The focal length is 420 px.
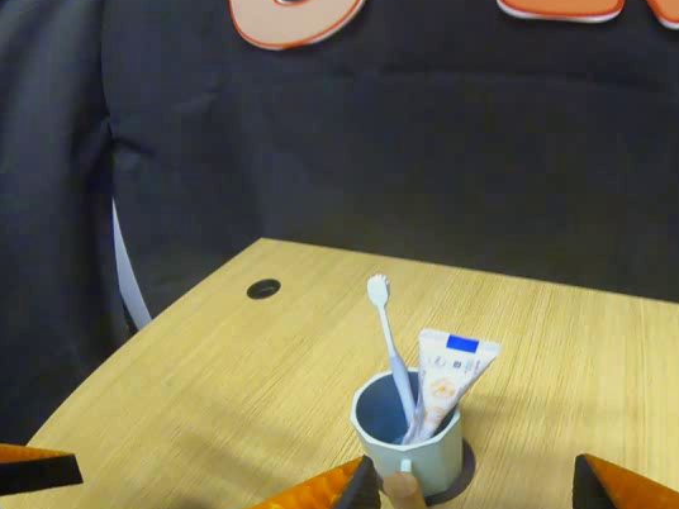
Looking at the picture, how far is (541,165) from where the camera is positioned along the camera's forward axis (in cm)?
38.7

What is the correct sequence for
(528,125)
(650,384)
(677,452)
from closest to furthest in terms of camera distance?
1. (677,452)
2. (650,384)
3. (528,125)

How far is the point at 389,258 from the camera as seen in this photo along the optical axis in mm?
595

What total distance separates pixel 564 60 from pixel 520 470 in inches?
16.62

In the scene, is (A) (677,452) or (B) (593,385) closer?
(A) (677,452)

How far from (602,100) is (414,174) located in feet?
0.791

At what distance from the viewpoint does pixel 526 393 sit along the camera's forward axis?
1.027 feet

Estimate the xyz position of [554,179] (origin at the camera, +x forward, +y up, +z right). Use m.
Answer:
(0.386, 0.098, 0.224)

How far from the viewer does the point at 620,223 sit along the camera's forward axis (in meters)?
0.365

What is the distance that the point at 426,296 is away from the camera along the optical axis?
491 millimetres

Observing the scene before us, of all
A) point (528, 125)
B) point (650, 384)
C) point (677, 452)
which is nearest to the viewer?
point (677, 452)

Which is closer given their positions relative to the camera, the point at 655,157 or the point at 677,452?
the point at 677,452

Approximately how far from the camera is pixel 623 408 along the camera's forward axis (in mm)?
261

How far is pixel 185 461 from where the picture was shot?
1.050 ft

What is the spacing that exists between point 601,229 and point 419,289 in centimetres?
24.0

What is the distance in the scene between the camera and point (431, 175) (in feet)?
1.552

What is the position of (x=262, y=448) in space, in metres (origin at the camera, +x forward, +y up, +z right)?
(0.326, -0.191, -0.082)

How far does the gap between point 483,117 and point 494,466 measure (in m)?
0.384

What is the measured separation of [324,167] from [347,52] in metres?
0.175

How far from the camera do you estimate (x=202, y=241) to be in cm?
60.8

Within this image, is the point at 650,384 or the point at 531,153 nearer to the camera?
the point at 650,384

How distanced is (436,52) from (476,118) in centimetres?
9.7

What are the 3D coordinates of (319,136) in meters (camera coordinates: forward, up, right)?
(0.512, 0.173, -0.033)
